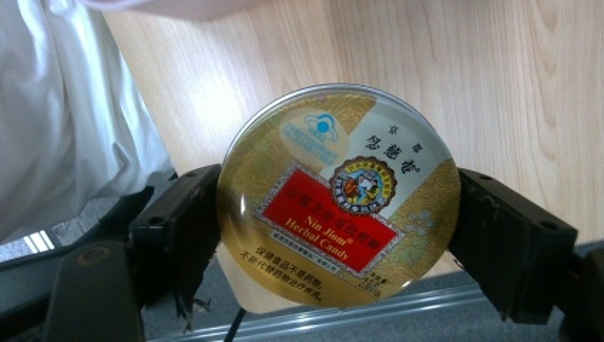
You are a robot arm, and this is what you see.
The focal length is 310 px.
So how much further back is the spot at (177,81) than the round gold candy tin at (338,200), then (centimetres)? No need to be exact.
19 cm
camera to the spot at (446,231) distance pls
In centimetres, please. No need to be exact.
9 cm
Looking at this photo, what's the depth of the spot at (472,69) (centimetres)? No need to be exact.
26 cm
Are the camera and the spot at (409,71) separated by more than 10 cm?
yes
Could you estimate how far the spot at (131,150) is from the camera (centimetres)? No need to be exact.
32 cm
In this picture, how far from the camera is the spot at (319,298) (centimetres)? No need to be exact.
9 cm
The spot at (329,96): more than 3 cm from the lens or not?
yes
